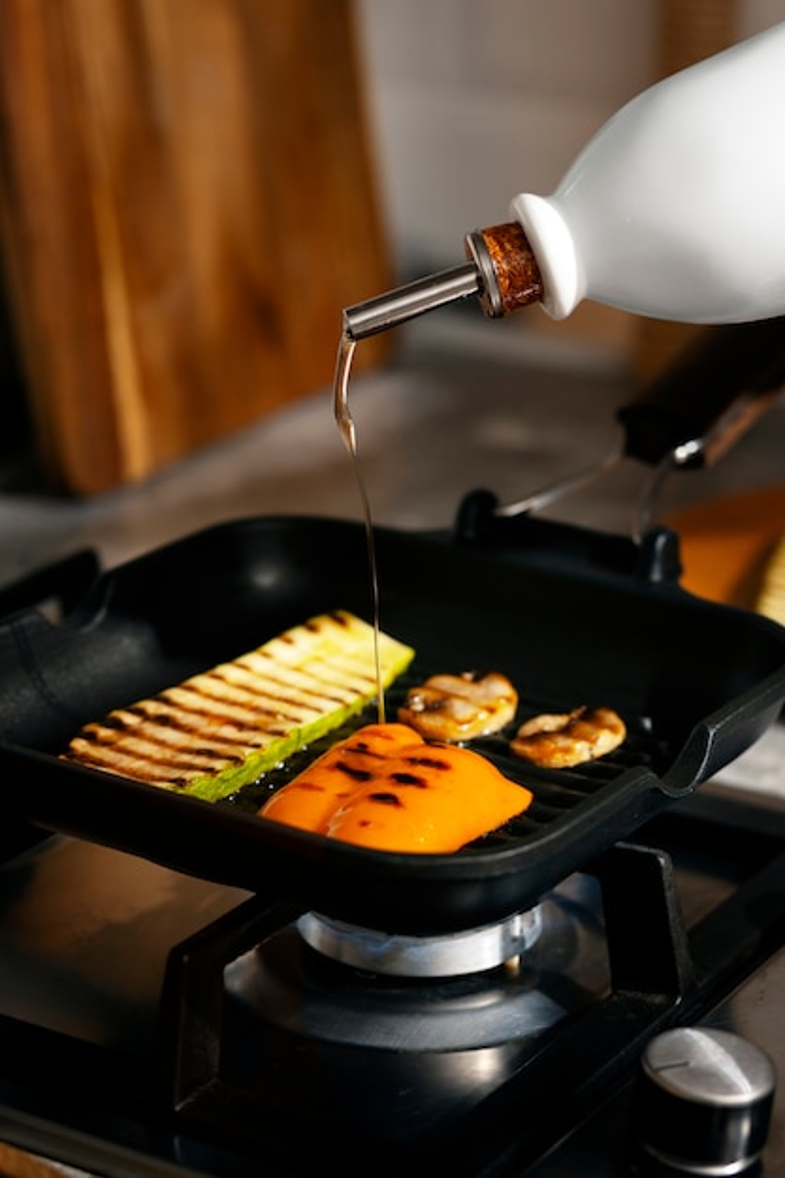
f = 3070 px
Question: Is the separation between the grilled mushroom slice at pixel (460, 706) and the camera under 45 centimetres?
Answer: No

